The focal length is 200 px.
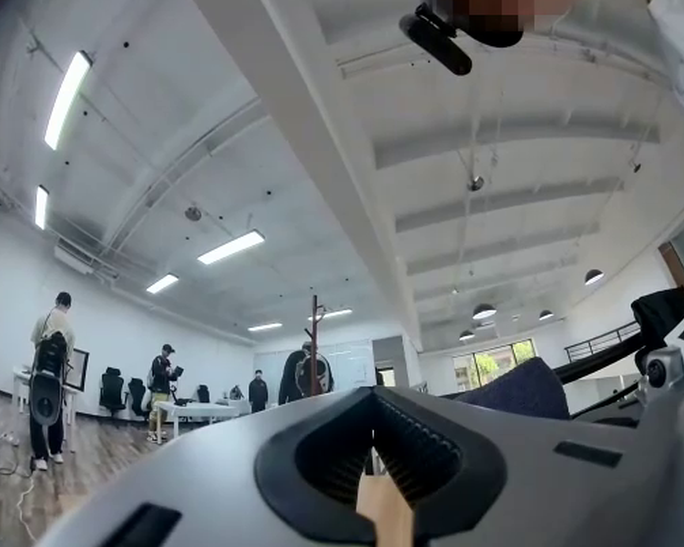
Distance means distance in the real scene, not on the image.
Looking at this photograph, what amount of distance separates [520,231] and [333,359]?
5.67 m

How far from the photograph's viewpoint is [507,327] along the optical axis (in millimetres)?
5028

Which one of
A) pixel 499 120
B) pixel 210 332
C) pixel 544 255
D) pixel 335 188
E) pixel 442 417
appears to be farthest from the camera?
pixel 210 332

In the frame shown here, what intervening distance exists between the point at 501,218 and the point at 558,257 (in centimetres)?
303.1

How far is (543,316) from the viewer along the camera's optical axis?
458.3cm

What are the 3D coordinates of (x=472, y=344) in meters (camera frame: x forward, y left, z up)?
(5.159, -3.854, -2.109)

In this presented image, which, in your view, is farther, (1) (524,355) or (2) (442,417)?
(1) (524,355)

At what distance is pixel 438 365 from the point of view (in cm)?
511.5

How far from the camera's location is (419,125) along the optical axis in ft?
7.29

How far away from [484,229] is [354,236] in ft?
11.58

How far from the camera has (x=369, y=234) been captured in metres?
1.57

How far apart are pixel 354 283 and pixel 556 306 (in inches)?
263.16

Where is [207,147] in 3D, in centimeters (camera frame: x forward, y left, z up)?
(210.0, 162.0, 149.6)

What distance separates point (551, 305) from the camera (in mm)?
4633

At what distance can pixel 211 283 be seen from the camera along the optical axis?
498.1 centimetres

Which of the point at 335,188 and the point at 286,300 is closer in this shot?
the point at 335,188

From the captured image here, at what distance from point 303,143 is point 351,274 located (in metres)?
4.20

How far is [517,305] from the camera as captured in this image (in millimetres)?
5213

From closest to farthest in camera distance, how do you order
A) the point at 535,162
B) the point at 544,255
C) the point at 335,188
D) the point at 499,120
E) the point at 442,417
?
the point at 442,417
the point at 335,188
the point at 499,120
the point at 535,162
the point at 544,255

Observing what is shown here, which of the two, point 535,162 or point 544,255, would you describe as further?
point 544,255

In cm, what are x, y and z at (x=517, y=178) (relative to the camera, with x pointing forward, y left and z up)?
(262.7, -289.7, 169.4)

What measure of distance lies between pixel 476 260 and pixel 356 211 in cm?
406.5

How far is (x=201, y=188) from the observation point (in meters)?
2.75
